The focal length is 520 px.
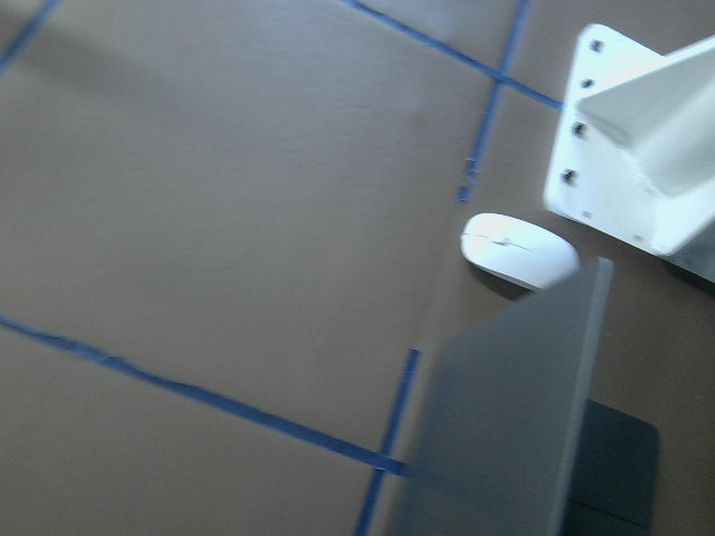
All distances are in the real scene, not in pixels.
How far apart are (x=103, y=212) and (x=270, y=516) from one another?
0.836ft

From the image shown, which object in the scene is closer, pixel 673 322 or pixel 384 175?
pixel 384 175

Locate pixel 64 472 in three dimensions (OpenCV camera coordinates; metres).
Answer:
(-0.193, 0.133, 0.339)

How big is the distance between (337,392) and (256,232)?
14.3 centimetres

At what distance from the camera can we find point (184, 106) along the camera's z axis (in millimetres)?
437

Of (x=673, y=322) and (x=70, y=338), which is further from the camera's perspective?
(x=673, y=322)

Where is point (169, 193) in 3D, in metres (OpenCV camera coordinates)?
(-0.150, -0.061, 0.412)

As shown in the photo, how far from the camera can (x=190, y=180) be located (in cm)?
42.0

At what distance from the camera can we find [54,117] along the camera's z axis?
404 millimetres

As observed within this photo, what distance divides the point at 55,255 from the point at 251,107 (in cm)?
19.9

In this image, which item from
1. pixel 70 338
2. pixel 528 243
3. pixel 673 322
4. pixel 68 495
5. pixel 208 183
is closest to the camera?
pixel 68 495

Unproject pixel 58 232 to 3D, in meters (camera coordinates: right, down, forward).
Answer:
(-0.220, -0.028, 0.382)

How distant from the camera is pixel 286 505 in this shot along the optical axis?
36.7cm

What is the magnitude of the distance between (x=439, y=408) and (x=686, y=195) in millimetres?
348

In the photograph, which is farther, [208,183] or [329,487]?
[208,183]

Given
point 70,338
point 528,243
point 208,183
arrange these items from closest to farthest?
point 70,338 → point 208,183 → point 528,243

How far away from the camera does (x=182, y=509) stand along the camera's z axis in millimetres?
350

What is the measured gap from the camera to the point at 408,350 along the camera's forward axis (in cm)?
42.5

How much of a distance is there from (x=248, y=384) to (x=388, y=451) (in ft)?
0.39

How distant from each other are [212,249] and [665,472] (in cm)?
42.7

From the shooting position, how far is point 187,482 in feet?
1.17

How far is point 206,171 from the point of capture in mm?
426

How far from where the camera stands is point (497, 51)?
54.7cm
